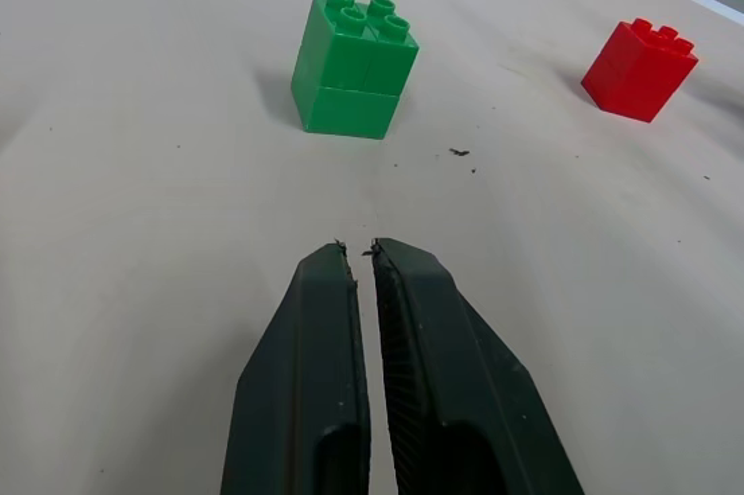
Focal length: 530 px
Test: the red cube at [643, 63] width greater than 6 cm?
no
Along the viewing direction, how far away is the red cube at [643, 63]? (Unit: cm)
roughly 25.6 cm
